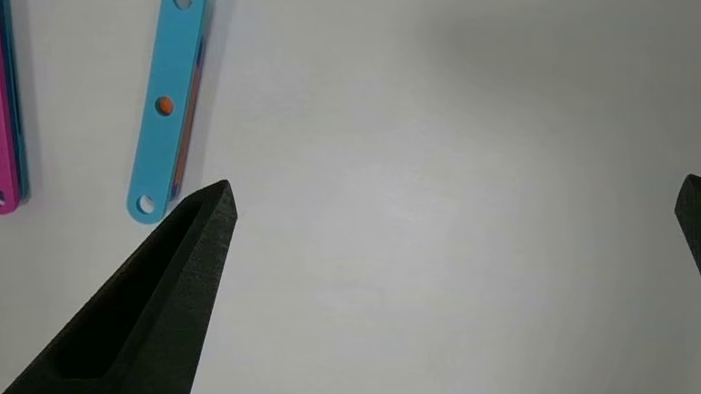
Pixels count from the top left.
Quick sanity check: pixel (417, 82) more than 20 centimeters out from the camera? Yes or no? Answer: Yes.
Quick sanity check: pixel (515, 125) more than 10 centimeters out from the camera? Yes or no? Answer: Yes.
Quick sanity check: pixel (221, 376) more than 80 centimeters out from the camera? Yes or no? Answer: No.
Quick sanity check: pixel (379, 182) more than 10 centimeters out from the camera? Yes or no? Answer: Yes.
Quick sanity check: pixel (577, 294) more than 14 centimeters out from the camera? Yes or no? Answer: Yes.
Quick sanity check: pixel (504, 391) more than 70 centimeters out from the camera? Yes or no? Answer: No.
